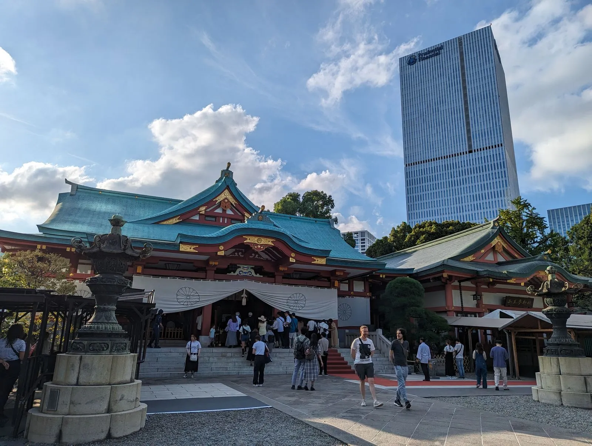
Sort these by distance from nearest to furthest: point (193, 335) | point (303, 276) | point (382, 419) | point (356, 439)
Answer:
point (356, 439), point (382, 419), point (193, 335), point (303, 276)

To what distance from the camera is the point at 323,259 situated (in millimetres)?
18156

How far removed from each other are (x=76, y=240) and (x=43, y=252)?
10461 mm

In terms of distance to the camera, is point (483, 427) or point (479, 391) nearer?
point (483, 427)

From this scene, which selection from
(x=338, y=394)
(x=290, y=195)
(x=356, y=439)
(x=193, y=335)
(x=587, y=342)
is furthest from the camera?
(x=290, y=195)

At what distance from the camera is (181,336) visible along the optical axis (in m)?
19.2

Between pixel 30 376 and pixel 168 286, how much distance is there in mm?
9563

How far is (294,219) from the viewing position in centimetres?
2503

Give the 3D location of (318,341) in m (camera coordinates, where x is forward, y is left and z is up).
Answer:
(14.02, -0.83, -4.34)

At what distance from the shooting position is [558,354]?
31.1 feet

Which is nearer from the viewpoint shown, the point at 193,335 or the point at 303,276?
the point at 193,335

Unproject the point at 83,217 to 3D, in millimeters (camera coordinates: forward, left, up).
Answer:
(18703, 10349, 289)

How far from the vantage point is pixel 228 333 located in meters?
15.7

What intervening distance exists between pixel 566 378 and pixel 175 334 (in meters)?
16.0

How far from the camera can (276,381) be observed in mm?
12133

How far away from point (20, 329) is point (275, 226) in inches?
491

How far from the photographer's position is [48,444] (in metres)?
5.36

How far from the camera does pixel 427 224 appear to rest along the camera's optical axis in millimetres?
37281

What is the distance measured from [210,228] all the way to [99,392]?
14.2m

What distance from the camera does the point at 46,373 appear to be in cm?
643

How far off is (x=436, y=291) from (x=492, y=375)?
5847mm

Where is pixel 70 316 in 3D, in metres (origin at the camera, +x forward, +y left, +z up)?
(7.17, 4.22, -1.74)

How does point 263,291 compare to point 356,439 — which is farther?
point 263,291
